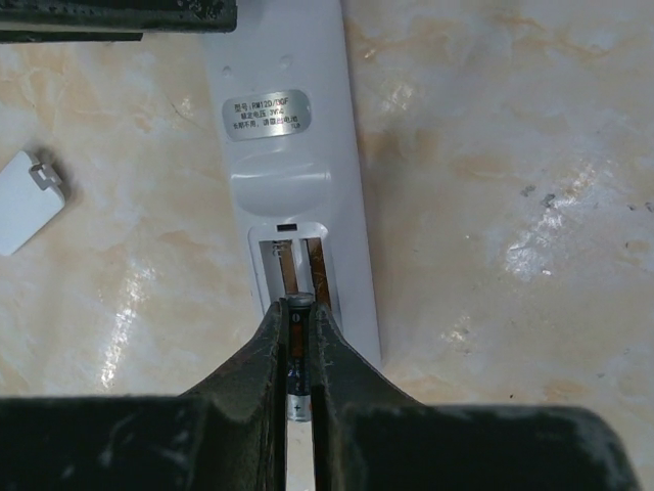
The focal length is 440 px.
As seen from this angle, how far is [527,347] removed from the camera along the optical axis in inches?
6.28

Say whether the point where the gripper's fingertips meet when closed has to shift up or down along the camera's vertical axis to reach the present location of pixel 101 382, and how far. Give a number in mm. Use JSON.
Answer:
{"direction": "down", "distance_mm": 48}

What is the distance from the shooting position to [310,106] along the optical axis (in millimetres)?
127

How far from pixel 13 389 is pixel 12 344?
0.033 m

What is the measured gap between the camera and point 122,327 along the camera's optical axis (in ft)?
0.664

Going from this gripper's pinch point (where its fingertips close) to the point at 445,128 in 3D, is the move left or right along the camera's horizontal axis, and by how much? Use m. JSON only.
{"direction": "right", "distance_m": 0.045}

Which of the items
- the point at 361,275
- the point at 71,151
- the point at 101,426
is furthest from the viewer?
the point at 71,151

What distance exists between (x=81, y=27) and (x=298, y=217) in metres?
0.076

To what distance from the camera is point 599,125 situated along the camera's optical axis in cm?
13.0

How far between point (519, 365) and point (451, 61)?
0.108m

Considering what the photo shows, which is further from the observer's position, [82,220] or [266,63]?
[82,220]

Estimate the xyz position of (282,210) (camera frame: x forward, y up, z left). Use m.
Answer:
(0.139, 0.011, 0.014)

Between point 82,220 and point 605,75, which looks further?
point 82,220

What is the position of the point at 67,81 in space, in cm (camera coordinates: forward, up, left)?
(16.4, 6.2, 9.9)

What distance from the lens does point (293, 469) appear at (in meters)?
0.209

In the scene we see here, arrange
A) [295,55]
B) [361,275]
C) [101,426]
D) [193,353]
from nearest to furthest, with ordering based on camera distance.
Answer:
[101,426] → [295,55] → [361,275] → [193,353]

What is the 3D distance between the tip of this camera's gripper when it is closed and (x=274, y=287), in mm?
13

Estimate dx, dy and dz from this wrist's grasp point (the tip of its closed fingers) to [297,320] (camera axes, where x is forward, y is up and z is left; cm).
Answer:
(-1.7, -0.1, 0.0)

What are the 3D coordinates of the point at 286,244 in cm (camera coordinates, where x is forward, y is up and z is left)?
(14.5, 0.0, 1.3)

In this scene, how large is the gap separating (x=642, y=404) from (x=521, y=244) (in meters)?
0.074

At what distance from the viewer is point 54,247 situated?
0.195 metres

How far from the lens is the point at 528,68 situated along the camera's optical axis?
0.422 ft

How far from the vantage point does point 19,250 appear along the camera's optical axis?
20.0cm

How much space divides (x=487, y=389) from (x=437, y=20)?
130 mm

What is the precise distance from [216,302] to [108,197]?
61 millimetres

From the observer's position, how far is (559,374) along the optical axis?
6.31 inches
